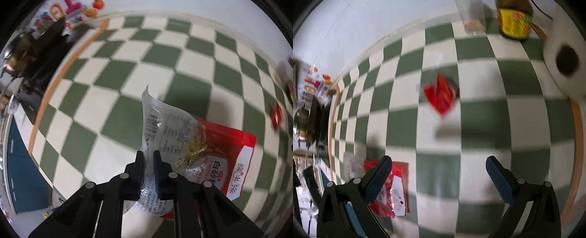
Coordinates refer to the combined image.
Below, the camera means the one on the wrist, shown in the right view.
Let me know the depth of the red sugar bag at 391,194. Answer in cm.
Roughly 17.4 cm
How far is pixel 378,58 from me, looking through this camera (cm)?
Roughly 27.9 cm
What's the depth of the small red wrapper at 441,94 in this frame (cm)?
Roughly 17.2 cm
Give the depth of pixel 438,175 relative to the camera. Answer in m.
Roughly 0.163 m
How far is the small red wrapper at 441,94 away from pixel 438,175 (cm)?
Roughly 12.5 cm
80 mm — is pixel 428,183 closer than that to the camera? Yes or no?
No
